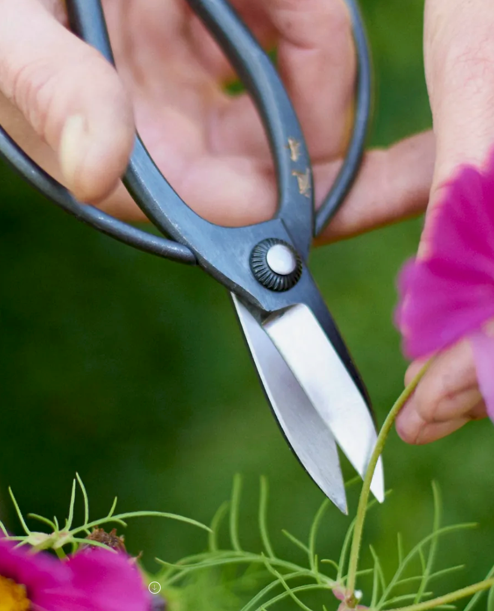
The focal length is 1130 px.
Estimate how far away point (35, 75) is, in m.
0.247
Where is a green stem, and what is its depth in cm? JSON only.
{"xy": [367, 485], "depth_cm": 23.0}
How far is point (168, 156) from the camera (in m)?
0.351
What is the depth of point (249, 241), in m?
0.291
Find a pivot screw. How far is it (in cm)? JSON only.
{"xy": [276, 265], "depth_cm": 28.7}
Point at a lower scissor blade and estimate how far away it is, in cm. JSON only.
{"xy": [294, 410], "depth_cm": 28.3}
